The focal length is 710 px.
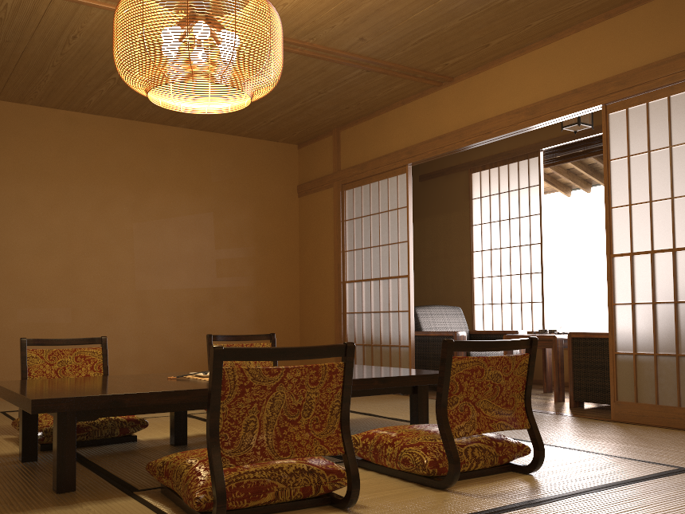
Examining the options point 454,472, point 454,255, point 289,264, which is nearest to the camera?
point 454,472

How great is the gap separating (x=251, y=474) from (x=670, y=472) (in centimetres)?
171

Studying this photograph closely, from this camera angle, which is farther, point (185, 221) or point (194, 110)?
point (185, 221)

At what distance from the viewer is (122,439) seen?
142 inches

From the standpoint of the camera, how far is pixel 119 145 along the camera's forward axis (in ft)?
21.2

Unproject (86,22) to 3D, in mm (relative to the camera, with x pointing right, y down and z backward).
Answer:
(-1601, -1461, -4462)

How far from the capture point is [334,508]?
229cm

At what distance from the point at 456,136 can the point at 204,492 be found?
3973 mm

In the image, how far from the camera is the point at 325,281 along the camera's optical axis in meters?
6.99

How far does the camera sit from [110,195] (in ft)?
20.9

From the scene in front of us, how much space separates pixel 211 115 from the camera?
6.46 metres

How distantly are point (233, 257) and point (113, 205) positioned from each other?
126 cm

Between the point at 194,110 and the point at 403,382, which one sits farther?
the point at 194,110

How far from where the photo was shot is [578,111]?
4.57 metres

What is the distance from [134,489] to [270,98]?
4.07m

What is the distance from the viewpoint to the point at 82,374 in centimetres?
406

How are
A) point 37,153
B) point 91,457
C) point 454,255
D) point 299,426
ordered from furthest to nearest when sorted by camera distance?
point 454,255, point 37,153, point 91,457, point 299,426

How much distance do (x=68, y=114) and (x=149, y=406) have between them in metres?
4.28

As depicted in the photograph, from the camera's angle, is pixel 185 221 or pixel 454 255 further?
pixel 454 255

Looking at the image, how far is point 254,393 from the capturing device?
2.11 m

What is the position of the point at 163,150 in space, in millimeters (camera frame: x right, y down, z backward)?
(-1691, -1007, -6705)

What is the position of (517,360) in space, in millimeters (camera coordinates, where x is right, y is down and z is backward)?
(677, 401, -2729)

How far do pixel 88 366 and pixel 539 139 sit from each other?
4810 millimetres
